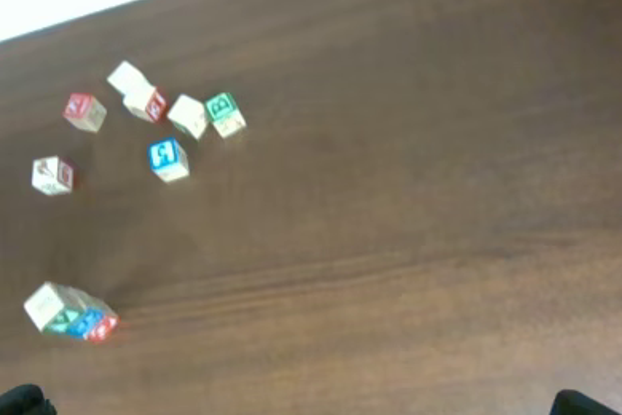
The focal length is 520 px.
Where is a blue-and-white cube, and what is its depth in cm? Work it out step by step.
Pixel: (166, 155)
Edge pixels: (161, 140), (175, 180)
Size in the image = √((175 − 161)² + (180 − 140)²) = 42 px
Real size ≈ 4.3 cm
Depth = focal length × real size ÷ size in the image = 520 × 4.3 ÷ 42 = 53.2 cm
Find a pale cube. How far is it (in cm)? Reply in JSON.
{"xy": [53, 171], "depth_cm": 55.8}
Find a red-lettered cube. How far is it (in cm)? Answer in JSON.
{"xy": [85, 112], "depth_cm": 58.0}
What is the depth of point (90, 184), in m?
0.58
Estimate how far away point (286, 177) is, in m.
0.53
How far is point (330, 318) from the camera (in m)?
0.48
